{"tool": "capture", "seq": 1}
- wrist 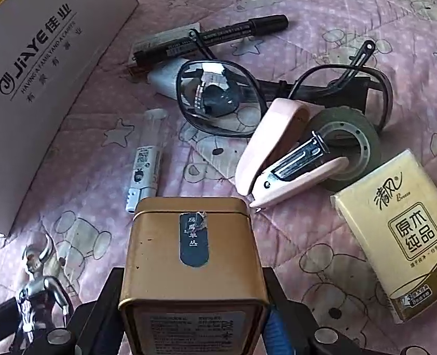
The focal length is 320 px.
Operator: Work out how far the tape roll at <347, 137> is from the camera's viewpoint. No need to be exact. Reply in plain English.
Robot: Close to 166 millimetres.
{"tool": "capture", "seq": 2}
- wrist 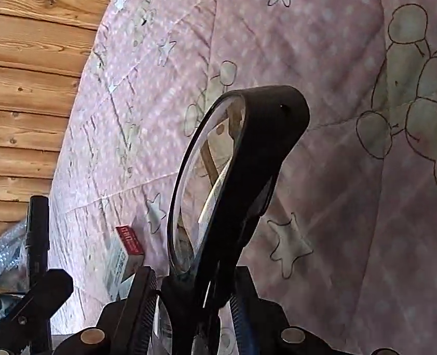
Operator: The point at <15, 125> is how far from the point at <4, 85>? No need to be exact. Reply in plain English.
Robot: ~91 millimetres
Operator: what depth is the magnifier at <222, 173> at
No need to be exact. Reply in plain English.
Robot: 90 millimetres, roughly.
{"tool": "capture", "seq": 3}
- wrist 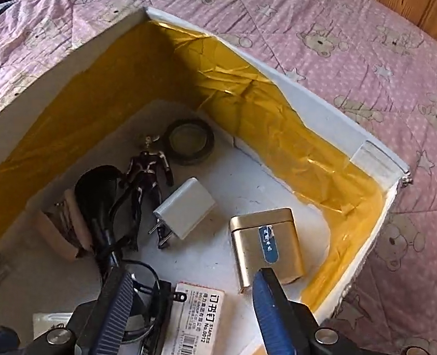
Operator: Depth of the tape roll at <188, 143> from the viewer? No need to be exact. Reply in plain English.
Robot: Around 296 millimetres.
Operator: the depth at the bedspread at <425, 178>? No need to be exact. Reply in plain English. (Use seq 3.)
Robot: Its depth is about 291 millimetres.
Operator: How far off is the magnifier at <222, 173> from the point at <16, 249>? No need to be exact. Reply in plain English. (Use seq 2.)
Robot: They're about 833 millimetres apart.
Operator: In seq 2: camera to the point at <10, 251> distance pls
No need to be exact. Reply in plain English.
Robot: Roughly 699 millimetres.
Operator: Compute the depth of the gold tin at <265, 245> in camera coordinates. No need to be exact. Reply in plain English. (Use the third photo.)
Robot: That's 214 millimetres.
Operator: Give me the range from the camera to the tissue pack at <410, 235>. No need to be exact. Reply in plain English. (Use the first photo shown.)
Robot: I'd estimate 133 millimetres.
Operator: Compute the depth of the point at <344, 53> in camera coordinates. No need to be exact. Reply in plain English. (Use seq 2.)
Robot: The depth is 117 millimetres.
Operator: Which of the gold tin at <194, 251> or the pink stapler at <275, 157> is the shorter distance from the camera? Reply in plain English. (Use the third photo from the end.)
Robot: The gold tin is closer.
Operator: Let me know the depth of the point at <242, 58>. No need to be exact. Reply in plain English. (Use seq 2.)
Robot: Its depth is about 169 millimetres.
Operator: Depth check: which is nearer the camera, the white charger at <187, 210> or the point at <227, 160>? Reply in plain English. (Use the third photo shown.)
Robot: The white charger at <187, 210>, I think.
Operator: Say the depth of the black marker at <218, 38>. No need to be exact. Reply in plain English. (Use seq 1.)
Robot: The depth is 239 millimetres.
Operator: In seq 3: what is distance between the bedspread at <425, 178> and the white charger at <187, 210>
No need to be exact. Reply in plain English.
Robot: roughly 252 millimetres
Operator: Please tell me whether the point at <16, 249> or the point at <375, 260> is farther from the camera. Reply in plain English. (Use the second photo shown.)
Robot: The point at <16, 249> sits farther back.
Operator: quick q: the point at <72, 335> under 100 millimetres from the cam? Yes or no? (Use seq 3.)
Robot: Yes
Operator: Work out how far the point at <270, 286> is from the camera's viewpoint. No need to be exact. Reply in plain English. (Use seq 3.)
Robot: I'd say 106 millimetres.
